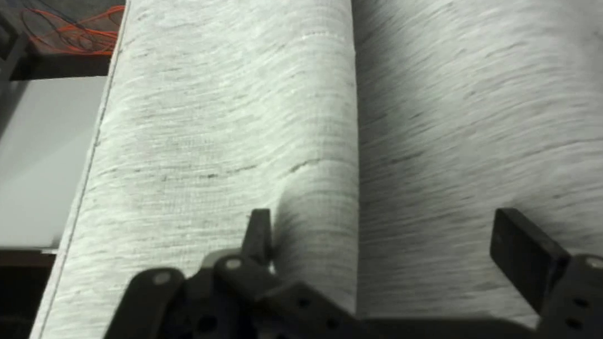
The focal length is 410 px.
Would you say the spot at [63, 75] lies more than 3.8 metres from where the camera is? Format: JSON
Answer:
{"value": false}
